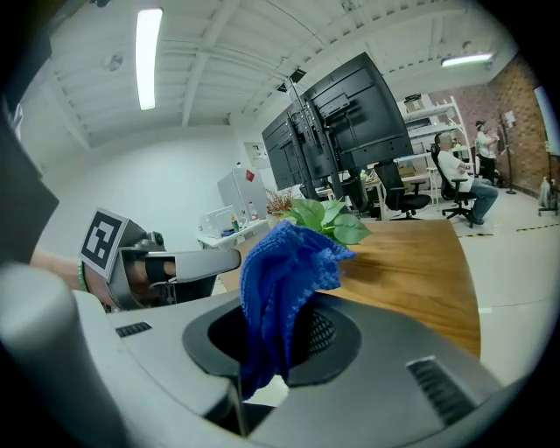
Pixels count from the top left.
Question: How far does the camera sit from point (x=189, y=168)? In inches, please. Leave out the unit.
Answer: 69.2

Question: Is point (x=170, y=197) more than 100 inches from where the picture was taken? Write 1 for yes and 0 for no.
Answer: 0

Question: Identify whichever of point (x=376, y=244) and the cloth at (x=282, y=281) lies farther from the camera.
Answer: point (x=376, y=244)

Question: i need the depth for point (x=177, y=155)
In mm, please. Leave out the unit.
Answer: 1644

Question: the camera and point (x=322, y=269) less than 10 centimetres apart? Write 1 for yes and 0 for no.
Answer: 1

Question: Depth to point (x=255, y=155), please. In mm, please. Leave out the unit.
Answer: 2327

